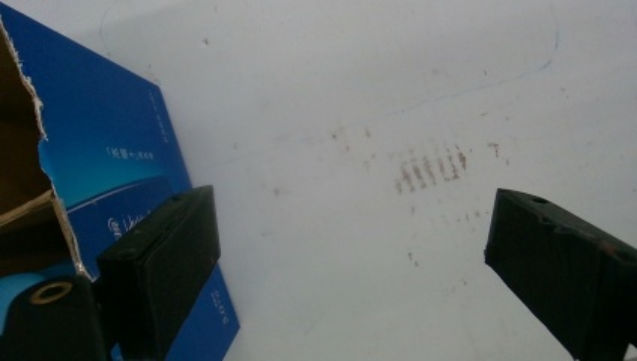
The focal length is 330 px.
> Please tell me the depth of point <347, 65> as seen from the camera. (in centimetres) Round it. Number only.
31
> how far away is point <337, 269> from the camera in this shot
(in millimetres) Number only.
317
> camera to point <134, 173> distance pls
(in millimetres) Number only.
217
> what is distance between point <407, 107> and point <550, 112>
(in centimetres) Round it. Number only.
14
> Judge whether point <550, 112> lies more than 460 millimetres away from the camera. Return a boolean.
False
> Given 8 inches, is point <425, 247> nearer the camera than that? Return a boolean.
False
